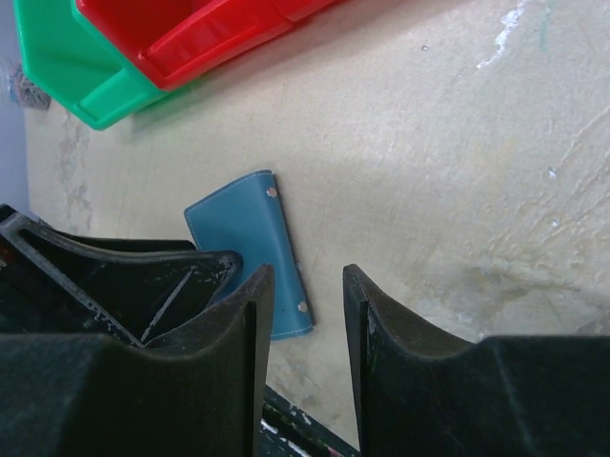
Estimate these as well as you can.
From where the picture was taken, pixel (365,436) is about 9.1 centimetres away.
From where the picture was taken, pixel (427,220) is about 18.1 centimetres away.
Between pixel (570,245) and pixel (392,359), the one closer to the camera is pixel (392,359).
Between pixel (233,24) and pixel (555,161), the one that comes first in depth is pixel (555,161).
